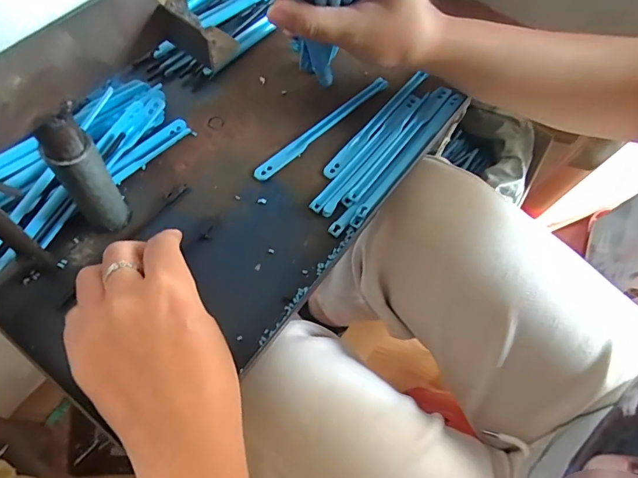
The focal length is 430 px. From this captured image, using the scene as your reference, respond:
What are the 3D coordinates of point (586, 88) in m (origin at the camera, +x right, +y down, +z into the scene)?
(0.195, -0.111, 0.335)

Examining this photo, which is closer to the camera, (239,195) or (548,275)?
(239,195)

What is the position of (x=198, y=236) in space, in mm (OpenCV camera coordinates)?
(-82, -2, 284)

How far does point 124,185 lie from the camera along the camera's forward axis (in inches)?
11.62

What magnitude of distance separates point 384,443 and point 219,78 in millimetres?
322

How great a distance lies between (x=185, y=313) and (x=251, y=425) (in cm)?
16.3

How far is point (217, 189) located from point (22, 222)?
12.8cm

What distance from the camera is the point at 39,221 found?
257 millimetres

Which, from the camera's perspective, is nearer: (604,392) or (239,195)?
(239,195)

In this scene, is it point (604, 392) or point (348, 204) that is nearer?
point (348, 204)

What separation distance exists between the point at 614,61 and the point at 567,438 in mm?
294

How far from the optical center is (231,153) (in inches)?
12.66

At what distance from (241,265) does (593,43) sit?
0.300 metres

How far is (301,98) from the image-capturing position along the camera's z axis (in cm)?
35.7

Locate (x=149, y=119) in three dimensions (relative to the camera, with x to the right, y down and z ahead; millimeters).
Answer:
(-124, -87, 303)

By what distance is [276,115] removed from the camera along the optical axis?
1.130 feet

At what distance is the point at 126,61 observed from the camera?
203mm

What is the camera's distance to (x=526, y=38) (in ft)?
1.043

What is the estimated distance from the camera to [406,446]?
34.8 centimetres

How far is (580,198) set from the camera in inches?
40.42

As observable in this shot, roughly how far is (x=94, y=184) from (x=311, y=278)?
144mm

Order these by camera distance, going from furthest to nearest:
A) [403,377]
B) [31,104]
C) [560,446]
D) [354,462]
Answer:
[403,377], [560,446], [354,462], [31,104]

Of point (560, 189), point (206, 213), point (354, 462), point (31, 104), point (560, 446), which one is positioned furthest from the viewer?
point (560, 189)
